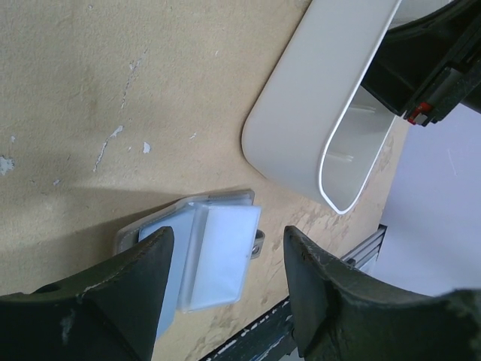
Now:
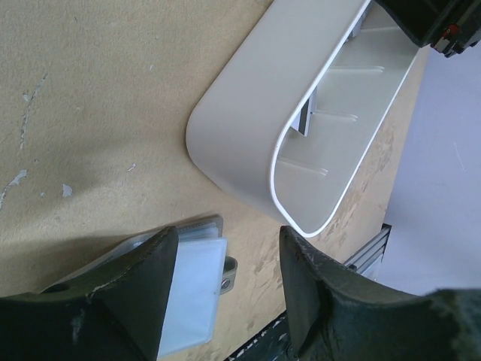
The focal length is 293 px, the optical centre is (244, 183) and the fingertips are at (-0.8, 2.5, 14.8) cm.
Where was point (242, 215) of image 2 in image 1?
[268, 193]
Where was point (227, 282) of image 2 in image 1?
[257, 248]
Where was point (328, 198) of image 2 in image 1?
[354, 181]
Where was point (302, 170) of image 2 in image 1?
[329, 157]
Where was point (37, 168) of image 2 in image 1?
[129, 125]
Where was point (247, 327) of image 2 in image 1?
[261, 302]
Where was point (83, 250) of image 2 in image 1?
[151, 202]
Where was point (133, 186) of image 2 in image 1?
[192, 152]
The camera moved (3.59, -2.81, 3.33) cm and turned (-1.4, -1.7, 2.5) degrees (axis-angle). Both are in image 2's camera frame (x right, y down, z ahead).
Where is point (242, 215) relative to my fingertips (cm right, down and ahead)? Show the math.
Same point in image 1: (268, 193)
Lens distortion: small
With the camera's turn undone = (268, 193) rotated by (1.4, 1.7, -2.5) degrees = (277, 185)
Shift in x = 277 − 242 = 35 px
Pixels from centre = 277 − 244 = 33 px
Depth = (focal length × move right − pixels from centre × move ahead) / shift = (293 × 3.59 − 33 × 3.33) / 35 = (1051.87 − 109.89) / 35 = 941.98 / 35 = 26.9 cm
Right of the camera = (x − centre x) × depth / focal length = (242 − 244) × 26.9 / 293 = -0.2 cm
Down from the camera = (y − centre y) × depth / focal length = (215 − 183) × 26.9 / 293 = 2.9 cm
From the fingertips = (right, down, depth) − fingertips = (-0.2, 2.9, 26.9) − (-0.8, 2.5, 14.8) = (0.6, 0.4, 12.1) cm
Between the fingers? no
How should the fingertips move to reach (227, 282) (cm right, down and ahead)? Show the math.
Same point in image 1: (257, 248)
Lens distortion: small
With the camera's turn undone = (257, 248) rotated by (1.4, 1.7, -2.5) degrees = (268, 240)
Shift in y = 240 − 282 = -42 px
Pixels from centre = 240 − 183 = 57 px
Depth = (focal length × move down − pixels from centre × move ahead) / shift = (293 × (-2.81) − 57 × 3.33) / (-42) = (-823.33 − 189.81) / (-42) = -1013.14 / (-42) = 24.1 cm
Right of the camera = (x − centre x) × depth / focal length = (227 − 244) × 24.1 / 293 = -1.4 cm
Down from the camera = (y − centre y) × depth / focal length = (282 − 183) × 24.1 / 293 = 8.1 cm
From the fingertips = (right, down, depth) − fingertips = (-1.4, 8.1, 24.1) − (-0.8, 2.5, 14.8) = (-0.6, 5.6, 9.3) cm
Between the fingers? no
